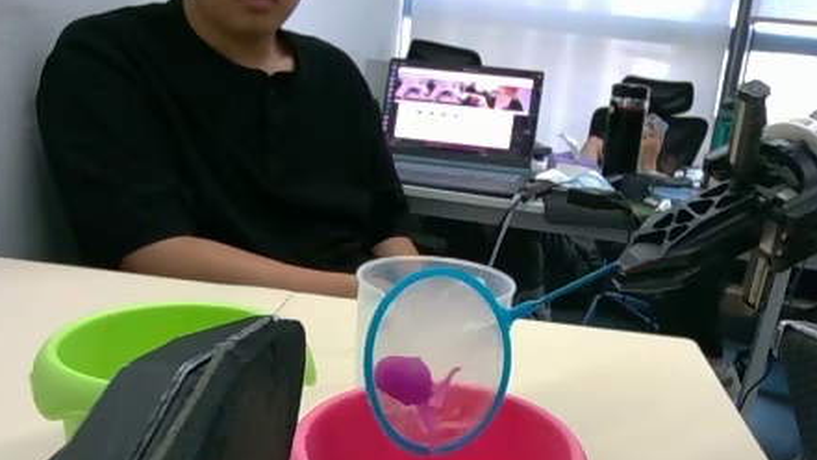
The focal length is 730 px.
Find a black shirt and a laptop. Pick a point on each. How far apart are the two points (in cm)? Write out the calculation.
Black shirt: pixel (208, 136), depth ≈ 93.9 cm
Laptop: pixel (456, 115), depth ≈ 147.5 cm
Gap in the image plane ≈ 32.3 cm
Depth gap = 147.5 − 93.9 = 53.6 cm
Distance = √(gap in the image plane² + depth gap²) = √(32.3² + 53.6²) = 62.6 cm
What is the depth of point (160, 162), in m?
0.899
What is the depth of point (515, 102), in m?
1.470
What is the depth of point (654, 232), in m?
0.349
